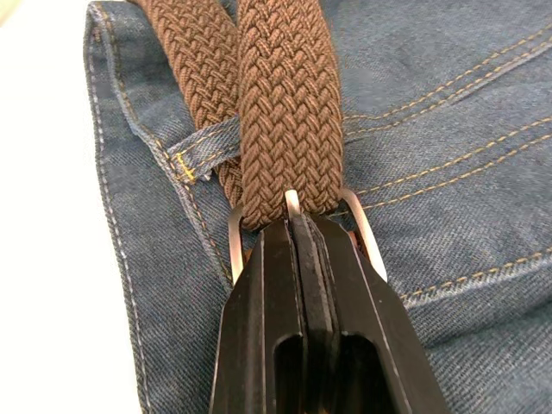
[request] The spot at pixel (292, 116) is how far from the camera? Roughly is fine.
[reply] Somewhere near 9 cm.
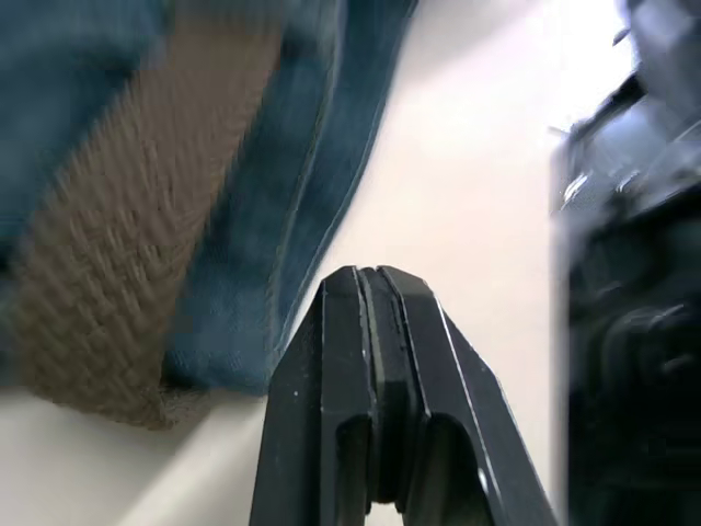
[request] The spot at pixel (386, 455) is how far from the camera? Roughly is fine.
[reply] Somewhere near 6 cm.
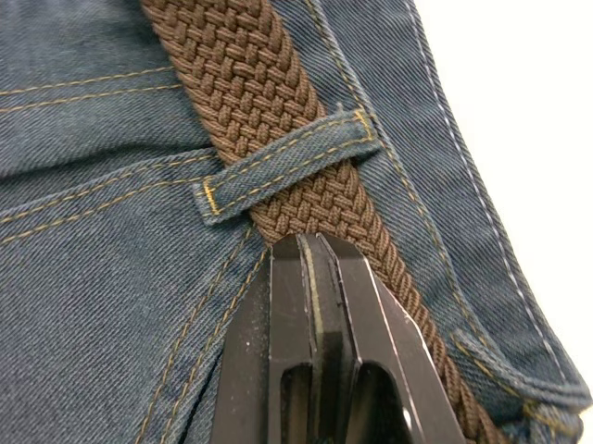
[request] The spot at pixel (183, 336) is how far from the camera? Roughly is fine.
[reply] Somewhere near 9 cm.
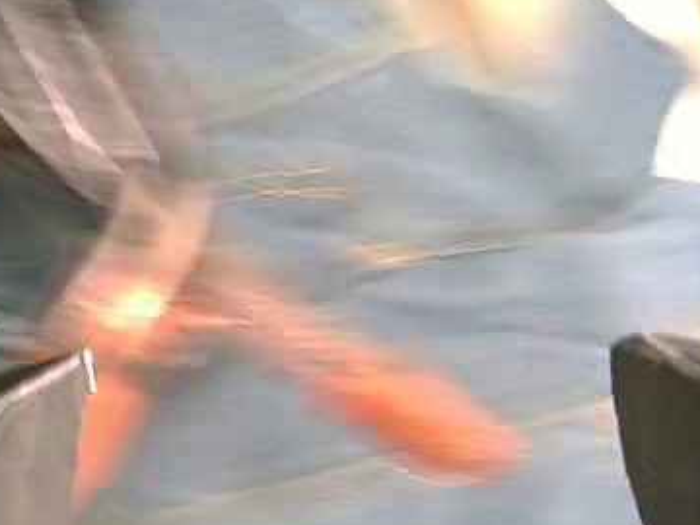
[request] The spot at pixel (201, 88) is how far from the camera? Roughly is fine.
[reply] Somewhere near 25 cm.
